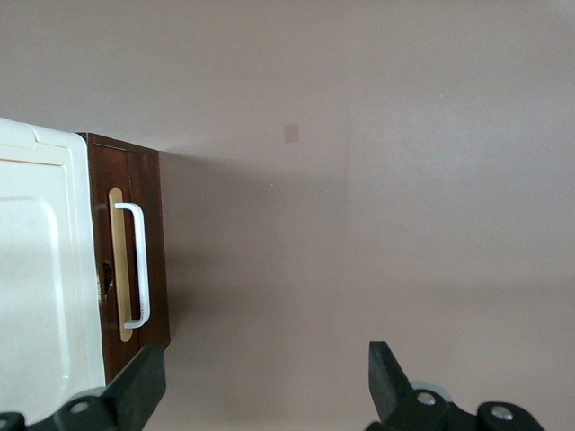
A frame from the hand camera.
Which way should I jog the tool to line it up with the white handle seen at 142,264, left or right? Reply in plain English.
I'd say left.

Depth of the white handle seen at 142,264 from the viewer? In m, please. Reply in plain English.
Looks like 0.497 m.

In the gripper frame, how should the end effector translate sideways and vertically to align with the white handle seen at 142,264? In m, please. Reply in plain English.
It's 0.197 m to the left and 0.066 m down in the gripper's frame.

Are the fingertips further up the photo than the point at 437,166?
No.

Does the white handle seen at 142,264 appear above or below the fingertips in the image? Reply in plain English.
In the image, the white handle seen at 142,264 is above the fingertips.

